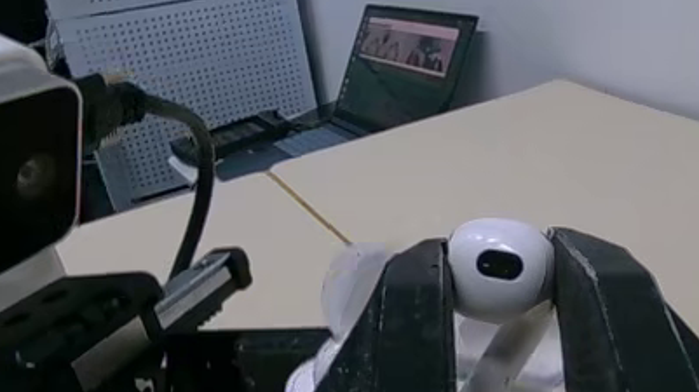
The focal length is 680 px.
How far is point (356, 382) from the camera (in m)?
0.067
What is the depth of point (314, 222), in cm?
57.5
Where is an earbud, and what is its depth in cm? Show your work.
Position in the image: (501, 256)
Edge pixels: (501, 220), (501, 323)
Size in the image = 323 - 220 = 103 px
Real size ≈ 1.5 cm
Distance from the camera = focal length × real size / size in the image = 680 × 1.5 / 103 = 9.9 cm
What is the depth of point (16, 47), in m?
0.137
